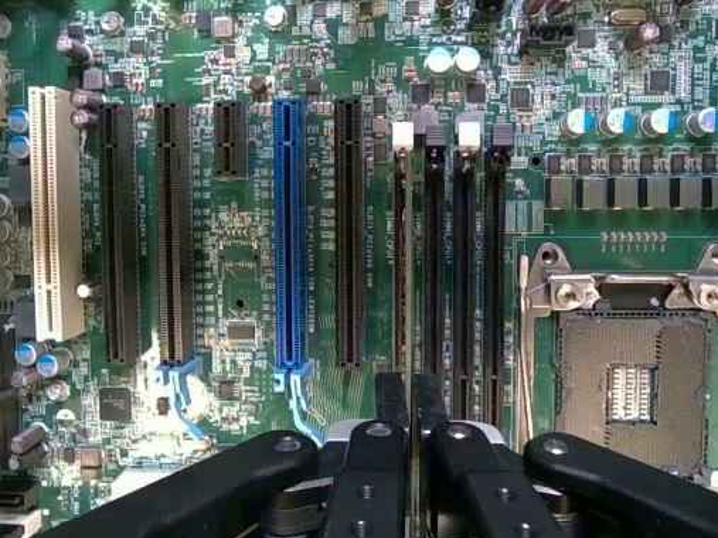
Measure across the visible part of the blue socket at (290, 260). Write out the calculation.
Physical size ≈ 9.0 cm
Edge pixels: (288, 98), (292, 370)
Size in the image = √((292 − 288)² + (370 − 98)²) = 272 px
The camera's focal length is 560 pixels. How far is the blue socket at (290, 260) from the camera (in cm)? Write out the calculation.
Distance from the camera = focal length × physical size / size in the image = 560 × 9.0 / 272 = 18.5 cm
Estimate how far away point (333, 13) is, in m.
0.189
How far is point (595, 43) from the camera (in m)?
0.184
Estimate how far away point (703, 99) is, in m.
0.183
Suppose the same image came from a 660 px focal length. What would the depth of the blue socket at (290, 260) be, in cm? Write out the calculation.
Distance from the camera = focal length × physical size / size in the image = 660 × 9.0 / 272 = 21.8 cm
